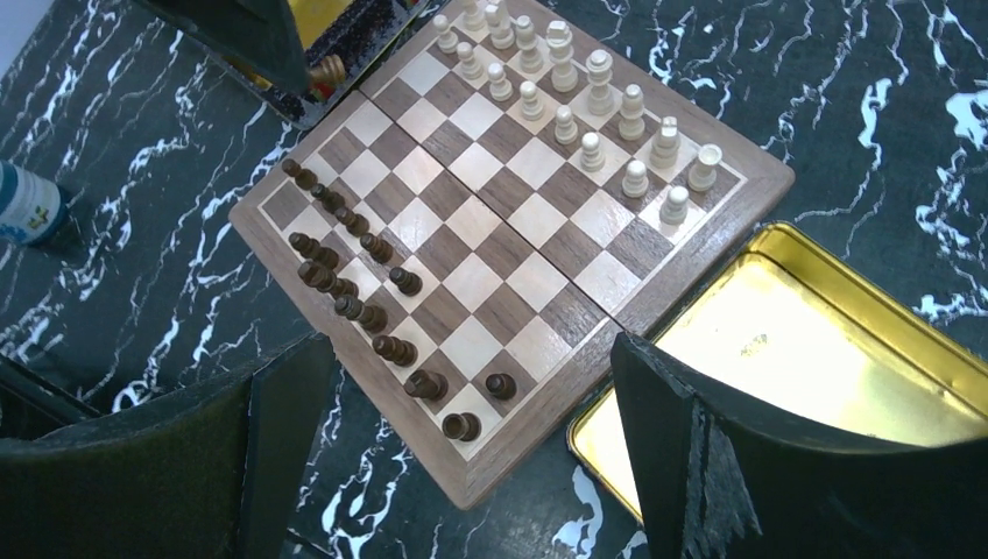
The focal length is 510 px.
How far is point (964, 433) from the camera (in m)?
0.27
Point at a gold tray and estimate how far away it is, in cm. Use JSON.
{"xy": [790, 331], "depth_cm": 29.8}
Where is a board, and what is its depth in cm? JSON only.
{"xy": [633, 259], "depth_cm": 30.9}
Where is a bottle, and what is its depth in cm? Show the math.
Position in the image: (32, 197)
Edge pixels: (34, 175), (34, 246)
Apparent size = 246 - 175 = 71 px
Actual size ≈ 6.4 cm
Distance = focal length · actual size / apparent size = 510 · 6.4 / 71 = 46.0 cm
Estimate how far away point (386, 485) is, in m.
0.33
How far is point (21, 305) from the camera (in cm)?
44.6
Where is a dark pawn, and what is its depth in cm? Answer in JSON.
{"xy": [402, 278], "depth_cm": 31.9}
